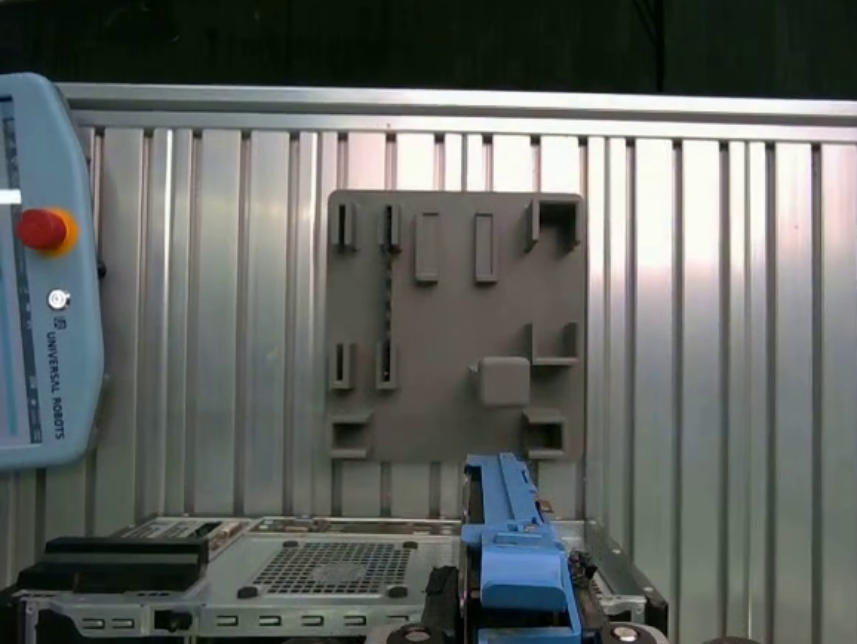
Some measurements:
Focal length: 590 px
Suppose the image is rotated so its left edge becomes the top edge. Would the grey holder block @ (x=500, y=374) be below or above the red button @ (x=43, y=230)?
below
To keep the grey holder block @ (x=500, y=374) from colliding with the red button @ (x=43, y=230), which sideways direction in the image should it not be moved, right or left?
left
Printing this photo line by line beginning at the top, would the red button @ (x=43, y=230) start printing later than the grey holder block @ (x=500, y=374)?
no
